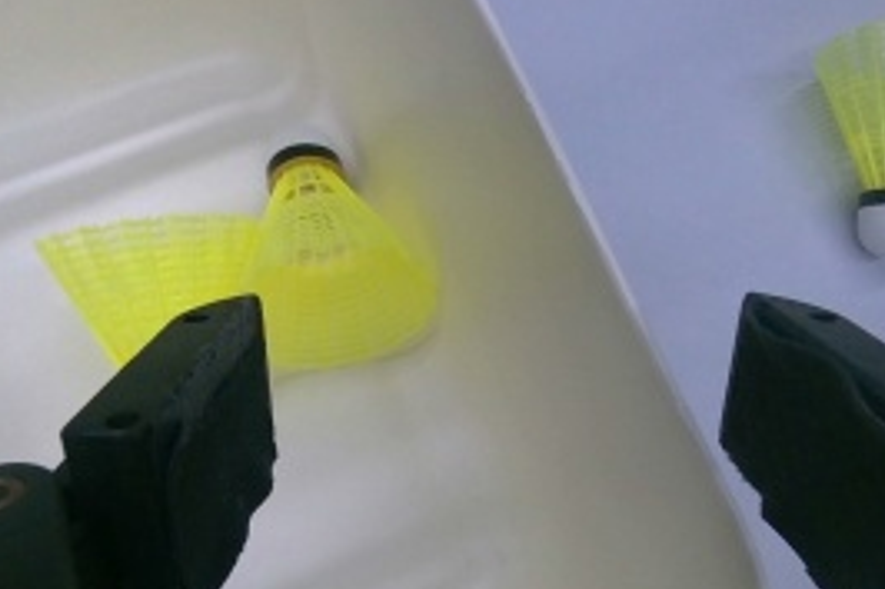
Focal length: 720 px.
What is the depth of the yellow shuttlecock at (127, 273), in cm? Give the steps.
True size ≈ 4.9 cm
Edge pixels: (76, 305), (221, 217)
Apparent size = √((221 − 76)² + (305 − 217)²) = 170 px
Distance = focal length × true size ÷ apparent size = 720 × 4.9 ÷ 170 = 20.8 cm
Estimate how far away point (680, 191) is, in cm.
28.0
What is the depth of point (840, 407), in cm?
8.4
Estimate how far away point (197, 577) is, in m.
0.08
